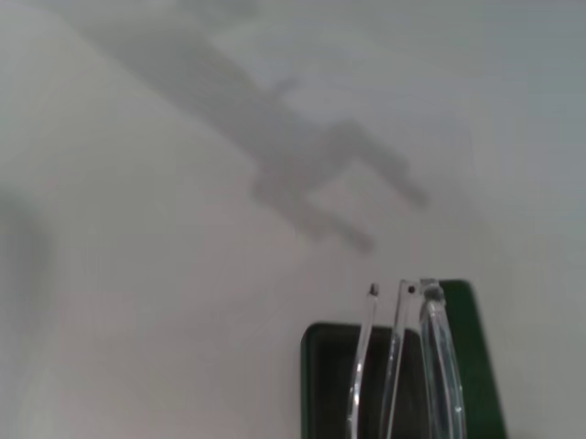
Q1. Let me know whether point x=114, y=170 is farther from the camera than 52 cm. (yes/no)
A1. no

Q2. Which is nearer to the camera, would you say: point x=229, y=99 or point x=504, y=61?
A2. point x=229, y=99

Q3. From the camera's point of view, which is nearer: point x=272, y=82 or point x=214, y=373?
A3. point x=214, y=373

